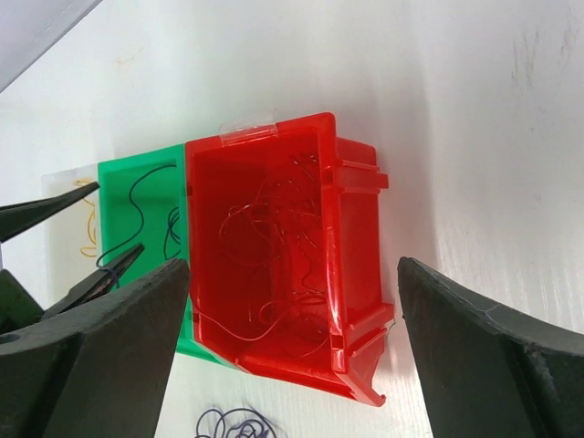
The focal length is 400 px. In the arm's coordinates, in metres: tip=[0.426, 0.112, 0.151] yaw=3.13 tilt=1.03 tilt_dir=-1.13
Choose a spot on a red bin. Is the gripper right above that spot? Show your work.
Red bin: pixel (292, 315)
Spot straight below the gripper: (416, 243)
Gap right in the image: about -0.100 m
Gap up in the image: about -0.061 m
Image right, in the arm's axes = (cos(yaw), sin(yaw)) = (cos(3.13), sin(3.13)) = (-1.000, 0.012)
Image up, in the arm's axes = (-sin(yaw), cos(yaw)) = (-0.012, -1.000)
Move = gap right * image right + gap up * image up = -0.100 * (-1.000, 0.012) + (-0.061) * (-0.012, -1.000) = (0.101, 0.060) m
Goal = tip + move = (0.426, 0.112) + (0.101, 0.060) = (0.527, 0.172) m
Distance to move = sqrt(0.101^2 + 0.060^2) = 0.117 m
Lined up (within 0.02 m)? 0.117 >= 0.02, so no
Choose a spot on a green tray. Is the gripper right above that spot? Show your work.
Green tray: pixel (161, 191)
Spot straight below the gripper: (416, 243)
Gap right in the image: about -0.229 m
Gap up in the image: about 0.042 m
Image right, in the arm's axes = (cos(yaw), sin(yaw)) = (cos(3.13), sin(3.13)) = (-1.000, 0.012)
Image up, in the arm's axes = (-sin(yaw), cos(yaw)) = (-0.012, -1.000)
Move = gap right * image right + gap up * image up = -0.229 * (-1.000, 0.012) + 0.042 * (-0.012, -1.000) = (0.228, -0.045) m
Goal = tip + move = (0.426, 0.112) + (0.228, -0.045) = (0.654, 0.067) m
Distance to move = sqrt(0.228^2 + (-0.045)^2) = 0.232 m
Lined up (within 0.02 m)? 0.232 >= 0.02, so no
